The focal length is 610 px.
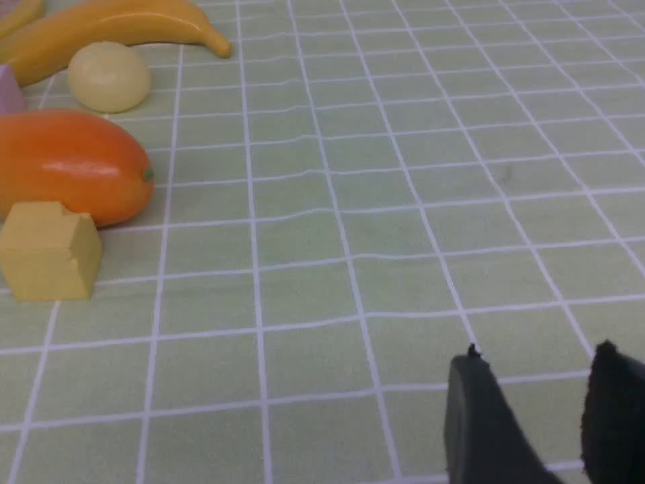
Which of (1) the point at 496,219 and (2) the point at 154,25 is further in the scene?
(2) the point at 154,25

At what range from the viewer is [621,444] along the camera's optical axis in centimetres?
9.7

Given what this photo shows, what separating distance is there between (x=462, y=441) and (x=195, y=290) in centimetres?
22.5

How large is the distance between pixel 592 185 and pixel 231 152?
0.216 m

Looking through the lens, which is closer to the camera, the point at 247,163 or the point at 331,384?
the point at 331,384

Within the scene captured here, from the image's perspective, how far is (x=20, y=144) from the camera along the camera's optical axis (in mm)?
300

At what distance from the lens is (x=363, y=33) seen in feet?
1.697

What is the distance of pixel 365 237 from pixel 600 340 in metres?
0.121

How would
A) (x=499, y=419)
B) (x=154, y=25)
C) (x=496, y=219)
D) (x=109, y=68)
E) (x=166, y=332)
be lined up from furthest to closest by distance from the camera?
(x=154, y=25)
(x=109, y=68)
(x=496, y=219)
(x=166, y=332)
(x=499, y=419)

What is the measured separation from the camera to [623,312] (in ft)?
0.943

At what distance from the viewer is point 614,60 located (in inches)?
18.93

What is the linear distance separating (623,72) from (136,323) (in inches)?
15.63

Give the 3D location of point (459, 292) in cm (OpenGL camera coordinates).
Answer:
(6.6, -2.4, -29.7)

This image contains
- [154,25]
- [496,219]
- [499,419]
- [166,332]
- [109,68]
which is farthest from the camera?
[154,25]

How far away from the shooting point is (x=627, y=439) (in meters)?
0.095

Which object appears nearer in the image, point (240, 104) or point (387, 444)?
point (387, 444)

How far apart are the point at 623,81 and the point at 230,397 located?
0.374 meters

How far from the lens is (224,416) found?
0.245m

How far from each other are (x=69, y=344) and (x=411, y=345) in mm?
154

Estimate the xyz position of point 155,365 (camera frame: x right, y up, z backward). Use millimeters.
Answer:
(-73, -54, -263)

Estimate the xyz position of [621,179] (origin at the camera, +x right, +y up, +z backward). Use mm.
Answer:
(174, 36, -365)

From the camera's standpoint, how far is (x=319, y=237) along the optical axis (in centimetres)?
32.6

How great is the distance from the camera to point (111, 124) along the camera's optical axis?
1.060ft
